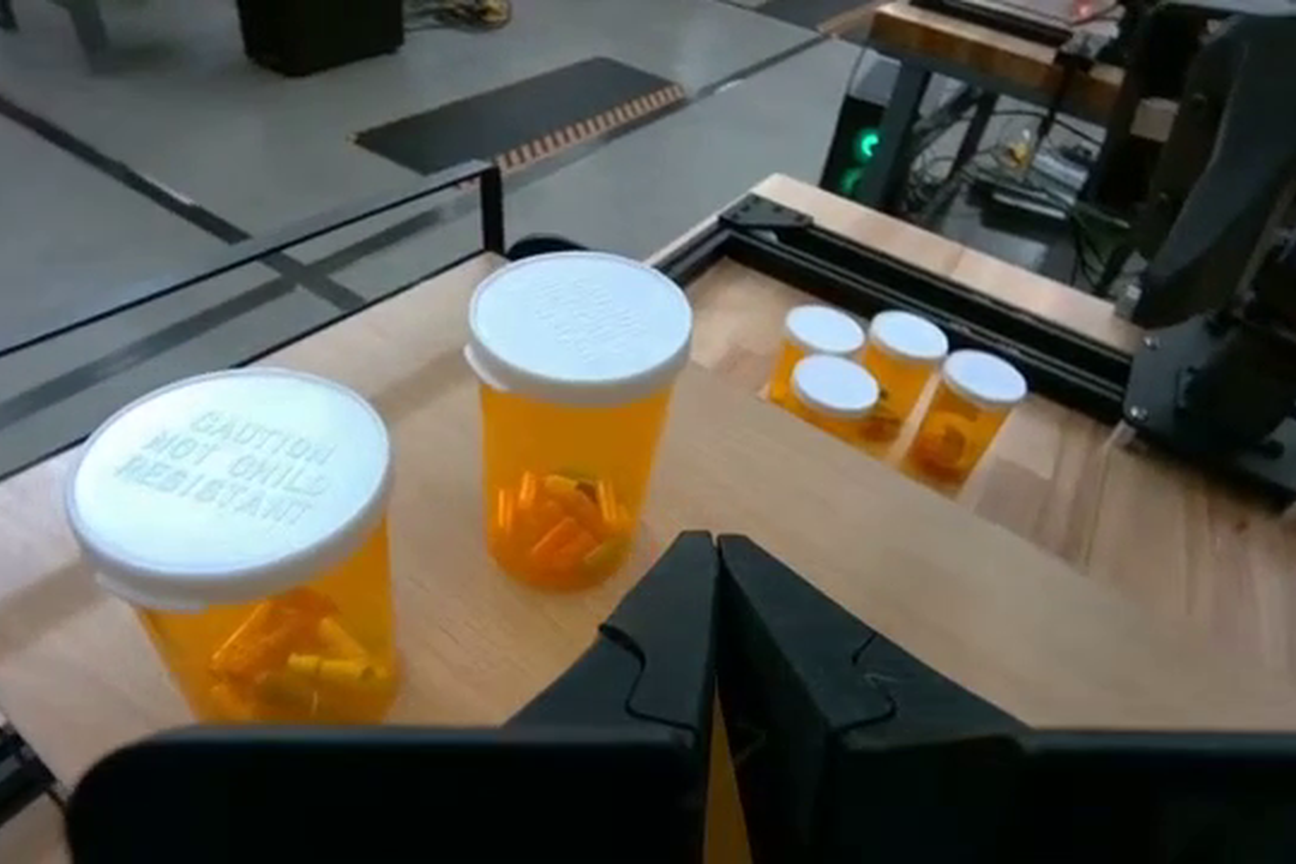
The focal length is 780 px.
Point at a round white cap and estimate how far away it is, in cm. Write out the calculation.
Position in the image: (834, 385)
Endpoints: (793, 387), (877, 387)
Size in the image = 877 - 793 = 84 px
Actual size ≈ 3.9 cm
Distance = focal length × actual size / size in the image = 780 × 3.9 / 84 = 36.2 cm
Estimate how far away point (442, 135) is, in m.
2.422
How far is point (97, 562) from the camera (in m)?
0.095
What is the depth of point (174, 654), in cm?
11.2
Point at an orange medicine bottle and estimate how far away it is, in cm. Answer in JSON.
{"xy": [231, 478], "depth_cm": 10.5}
